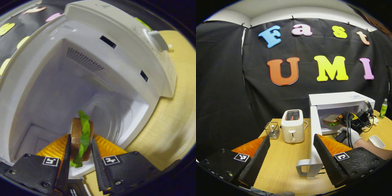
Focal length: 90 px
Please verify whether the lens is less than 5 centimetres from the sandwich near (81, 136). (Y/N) N.
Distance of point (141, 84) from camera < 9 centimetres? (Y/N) N.
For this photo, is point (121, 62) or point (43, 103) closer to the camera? Point (121, 62).
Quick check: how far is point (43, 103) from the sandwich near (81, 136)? 31 centimetres.
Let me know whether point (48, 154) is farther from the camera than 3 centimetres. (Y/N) Y.
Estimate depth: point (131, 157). 6 centimetres.
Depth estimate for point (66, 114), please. 37 centimetres.
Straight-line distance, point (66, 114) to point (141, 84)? 34 centimetres.
